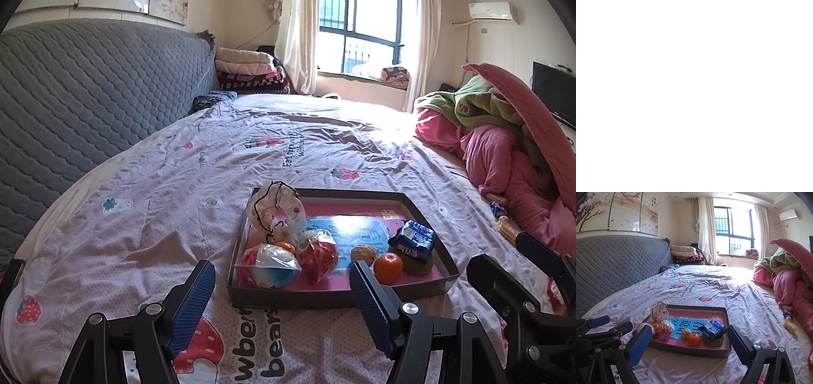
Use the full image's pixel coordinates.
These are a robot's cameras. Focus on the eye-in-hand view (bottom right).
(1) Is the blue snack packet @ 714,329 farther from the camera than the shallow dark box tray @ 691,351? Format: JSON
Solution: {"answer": true}
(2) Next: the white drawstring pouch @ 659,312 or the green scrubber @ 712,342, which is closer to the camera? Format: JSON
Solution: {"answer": "green scrubber"}
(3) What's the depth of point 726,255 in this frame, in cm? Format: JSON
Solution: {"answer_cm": 272.7}
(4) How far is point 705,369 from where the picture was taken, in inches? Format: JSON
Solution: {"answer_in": 7.0}
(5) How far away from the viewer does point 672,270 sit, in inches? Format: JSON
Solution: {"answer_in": 46.8}
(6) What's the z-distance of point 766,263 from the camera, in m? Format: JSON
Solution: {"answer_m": 0.783}
